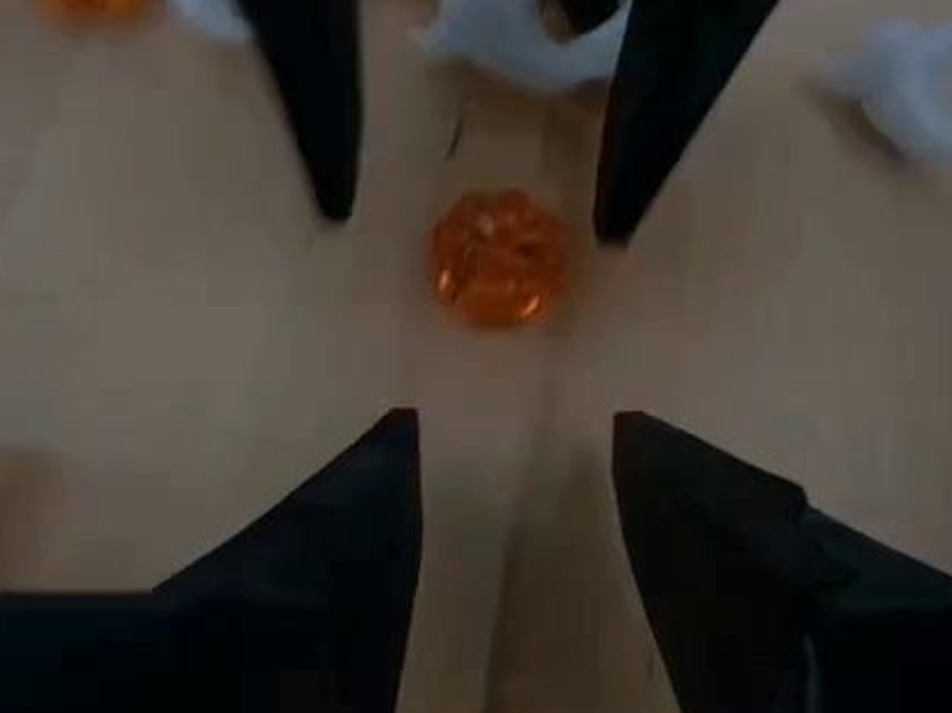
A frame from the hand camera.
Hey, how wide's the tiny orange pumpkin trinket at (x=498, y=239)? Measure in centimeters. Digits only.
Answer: 2.3
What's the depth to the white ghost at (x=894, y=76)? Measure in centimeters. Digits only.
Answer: 14.3
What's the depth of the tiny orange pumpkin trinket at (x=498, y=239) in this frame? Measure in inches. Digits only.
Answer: 4.9
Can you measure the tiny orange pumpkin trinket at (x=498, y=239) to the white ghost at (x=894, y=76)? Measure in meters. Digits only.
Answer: 0.088
